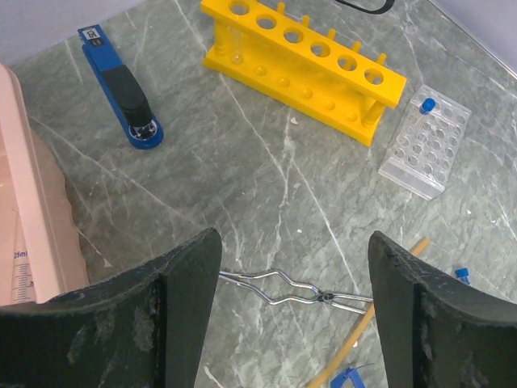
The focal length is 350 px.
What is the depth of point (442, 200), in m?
0.443
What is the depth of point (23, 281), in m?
0.314
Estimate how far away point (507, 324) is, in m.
0.046
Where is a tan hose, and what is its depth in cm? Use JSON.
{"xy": [419, 246], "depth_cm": 40.8}
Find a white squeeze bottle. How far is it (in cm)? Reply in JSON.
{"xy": [23, 279], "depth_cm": 31.4}
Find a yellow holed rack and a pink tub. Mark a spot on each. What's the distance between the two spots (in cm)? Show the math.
Yellow holed rack: at (258, 58), depth ~ 43.7 cm
Pink tub: at (31, 193), depth ~ 21.0 cm
Gap in the image plane ~ 20.1 cm
Depth gap = 43.7 - 21.0 = 22.7 cm
Distance = sqrt(gap in the image plane**2 + depth gap**2) = sqrt(20.1**2 + 22.7**2) = 30.3 cm
